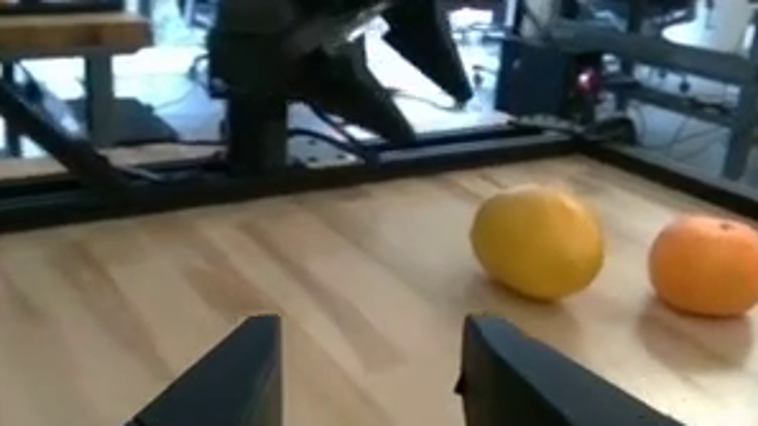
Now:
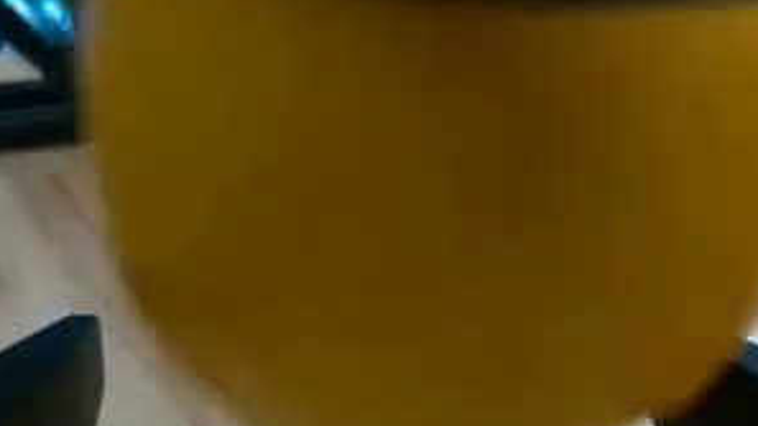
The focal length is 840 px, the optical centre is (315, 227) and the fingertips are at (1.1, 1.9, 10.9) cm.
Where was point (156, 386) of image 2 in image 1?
[150, 374]
